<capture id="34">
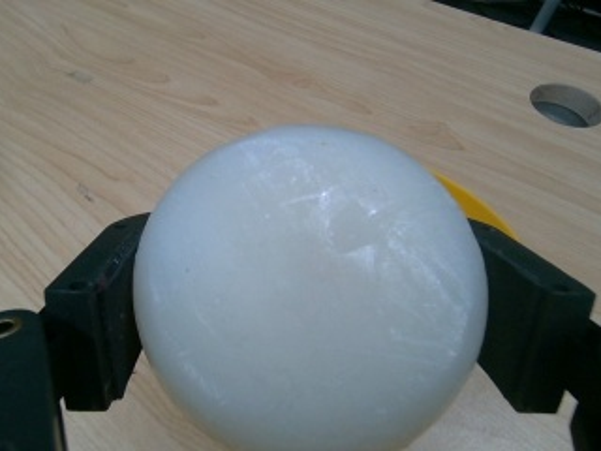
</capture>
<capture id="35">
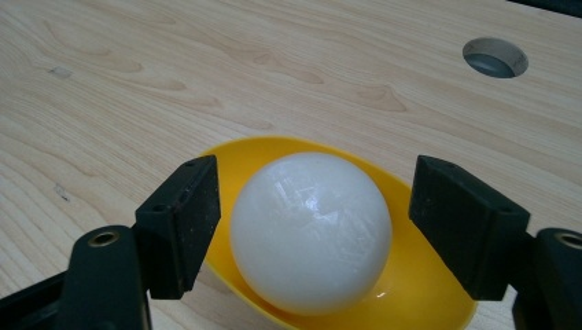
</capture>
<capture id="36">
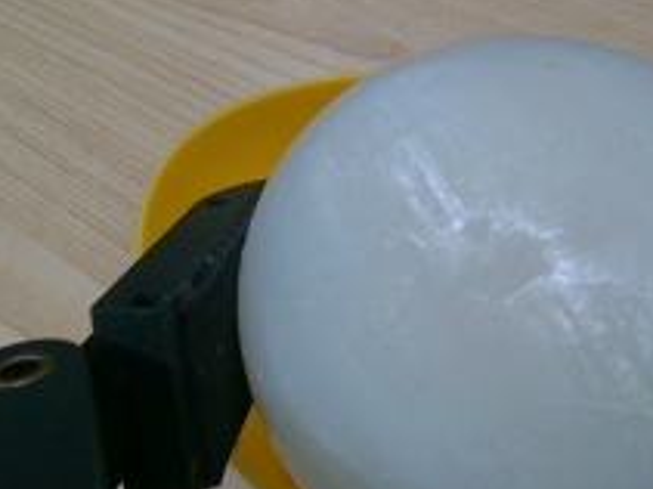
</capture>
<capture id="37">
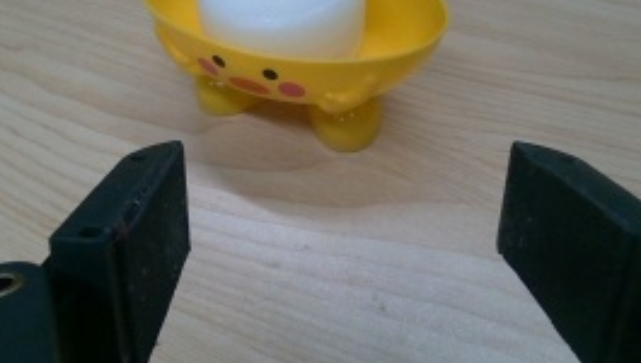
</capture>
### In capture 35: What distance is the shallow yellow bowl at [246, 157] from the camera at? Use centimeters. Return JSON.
{"value_cm": 14.8}

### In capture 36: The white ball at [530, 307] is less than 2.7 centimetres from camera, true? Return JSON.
{"value": false}

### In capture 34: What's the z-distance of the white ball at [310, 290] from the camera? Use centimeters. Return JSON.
{"value_cm": 6.7}

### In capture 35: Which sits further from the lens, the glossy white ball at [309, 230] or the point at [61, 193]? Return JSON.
{"value": "point at [61, 193]"}

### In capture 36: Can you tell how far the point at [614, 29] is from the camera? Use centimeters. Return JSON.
{"value_cm": 17.4}

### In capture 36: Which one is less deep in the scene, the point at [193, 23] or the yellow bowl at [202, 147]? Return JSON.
{"value": "yellow bowl at [202, 147]"}

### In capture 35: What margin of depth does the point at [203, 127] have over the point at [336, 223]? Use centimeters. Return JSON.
{"value_cm": 11.0}

